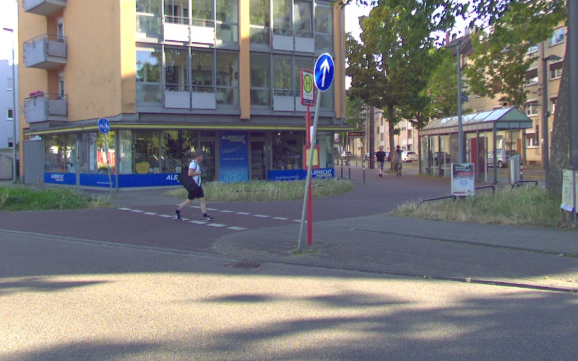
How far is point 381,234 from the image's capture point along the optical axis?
10.3m

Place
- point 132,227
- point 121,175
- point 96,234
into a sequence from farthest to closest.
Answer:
point 121,175
point 132,227
point 96,234

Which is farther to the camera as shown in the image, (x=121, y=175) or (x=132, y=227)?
(x=121, y=175)

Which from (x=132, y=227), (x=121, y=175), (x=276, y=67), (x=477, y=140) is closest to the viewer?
(x=132, y=227)

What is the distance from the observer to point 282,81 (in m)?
24.4

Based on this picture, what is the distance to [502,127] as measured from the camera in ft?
68.4

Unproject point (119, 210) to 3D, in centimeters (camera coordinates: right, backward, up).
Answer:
(-505, -1455, -86)

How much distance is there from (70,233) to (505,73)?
40.9 metres

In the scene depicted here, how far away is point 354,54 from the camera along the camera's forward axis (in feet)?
109

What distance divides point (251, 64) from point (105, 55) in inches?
265

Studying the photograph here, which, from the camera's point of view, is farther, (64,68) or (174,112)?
(64,68)

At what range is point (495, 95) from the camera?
168 feet

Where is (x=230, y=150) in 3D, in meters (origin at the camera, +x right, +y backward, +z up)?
(-2.73, -23.03, 1.36)

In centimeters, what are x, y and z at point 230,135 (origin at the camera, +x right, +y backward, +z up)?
(-272, -2301, 206)

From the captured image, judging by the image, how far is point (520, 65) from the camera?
40.1 meters

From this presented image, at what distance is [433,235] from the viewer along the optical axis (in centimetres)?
997

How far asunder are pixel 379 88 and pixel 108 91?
16.8 metres

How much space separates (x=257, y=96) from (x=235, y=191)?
6278mm

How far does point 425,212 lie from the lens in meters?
12.9

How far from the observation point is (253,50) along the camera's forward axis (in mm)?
21916

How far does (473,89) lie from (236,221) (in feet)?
148

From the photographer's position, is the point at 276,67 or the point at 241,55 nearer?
the point at 241,55

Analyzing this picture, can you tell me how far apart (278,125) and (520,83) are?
28.1m
